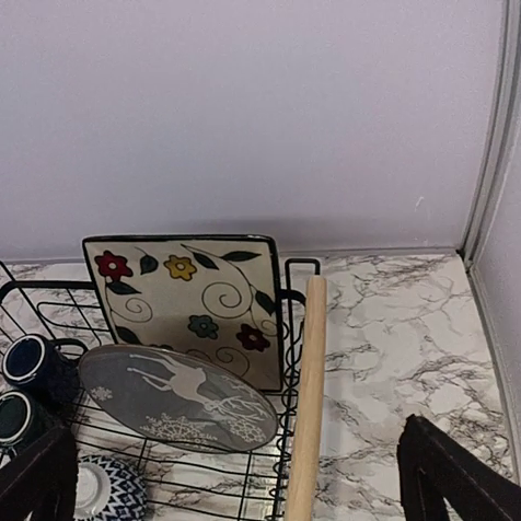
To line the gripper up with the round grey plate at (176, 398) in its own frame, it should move 2.3 inches to the left and 8.2 inches down.
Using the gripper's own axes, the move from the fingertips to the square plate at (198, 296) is 1.4 inches to the left, 4.8 inches down and 11.1 inches forward.
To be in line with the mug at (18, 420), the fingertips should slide 9.9 inches to the left.
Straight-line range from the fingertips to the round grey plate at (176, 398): 11.9 inches.
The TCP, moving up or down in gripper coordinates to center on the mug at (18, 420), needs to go 9.6 inches down.
